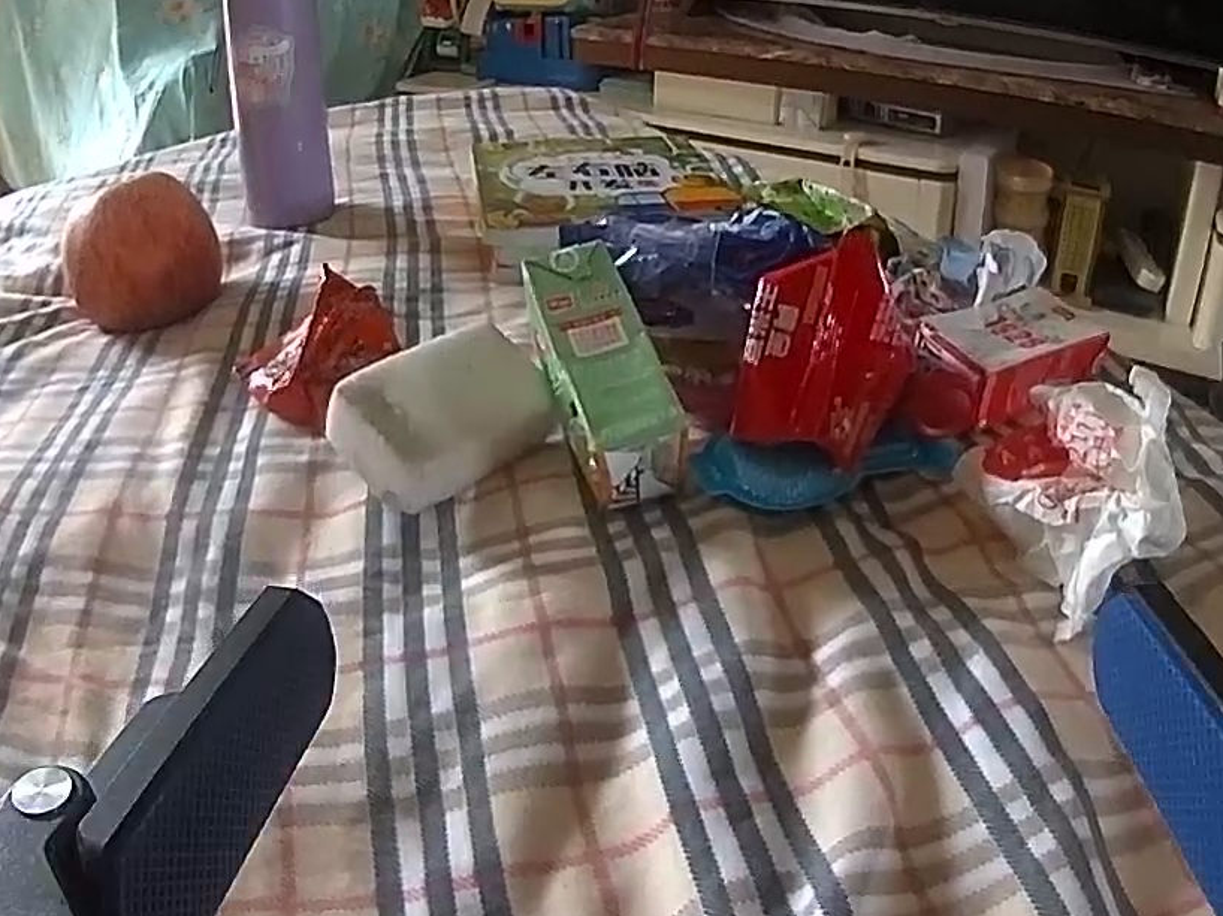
Operator: Locate the purple flask with one point.
Robot: (274,73)
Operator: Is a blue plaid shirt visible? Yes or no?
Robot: No.
Operator: Give the pixel coordinates of a crumpled white bag.
Robot: (1099,486)
Operator: Point to a red snack bag.
Robot: (824,353)
